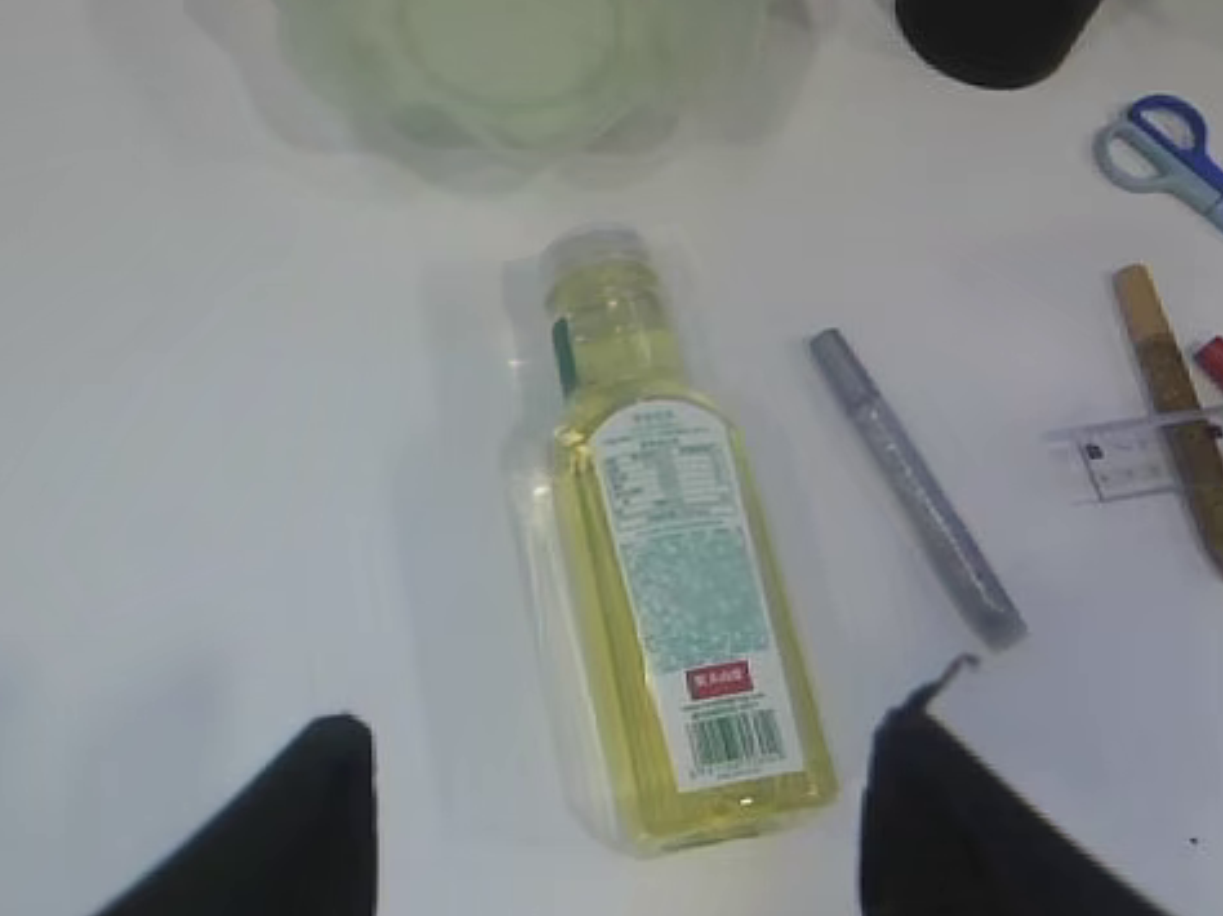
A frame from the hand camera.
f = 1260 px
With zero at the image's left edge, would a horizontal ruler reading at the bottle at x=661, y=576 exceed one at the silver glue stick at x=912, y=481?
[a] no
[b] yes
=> a
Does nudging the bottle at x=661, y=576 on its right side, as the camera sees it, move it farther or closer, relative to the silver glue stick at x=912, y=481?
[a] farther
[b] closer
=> a
